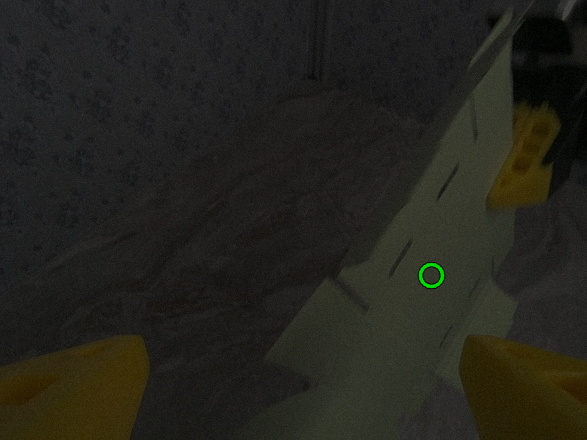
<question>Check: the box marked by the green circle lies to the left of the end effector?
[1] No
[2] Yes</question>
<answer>1</answer>
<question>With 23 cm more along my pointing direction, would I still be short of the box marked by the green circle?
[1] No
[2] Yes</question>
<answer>1</answer>
